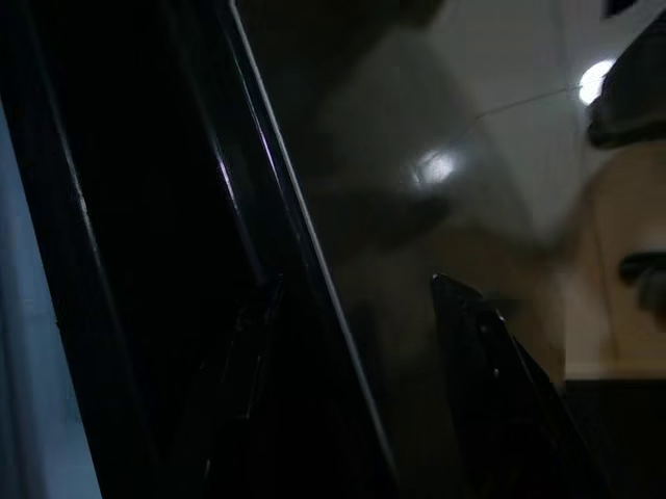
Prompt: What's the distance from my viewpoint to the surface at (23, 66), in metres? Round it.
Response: 0.10 m, roughly.

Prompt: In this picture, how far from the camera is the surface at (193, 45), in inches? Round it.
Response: Roughly 5 in from the viewpoint.

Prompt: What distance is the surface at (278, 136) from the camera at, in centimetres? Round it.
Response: It's roughly 11 cm from the lens.

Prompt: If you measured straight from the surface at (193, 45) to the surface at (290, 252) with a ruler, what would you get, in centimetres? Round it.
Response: About 6 cm, straight-line.

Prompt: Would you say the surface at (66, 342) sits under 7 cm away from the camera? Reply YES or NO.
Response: NO.

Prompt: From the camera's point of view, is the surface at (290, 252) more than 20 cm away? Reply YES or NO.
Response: NO.

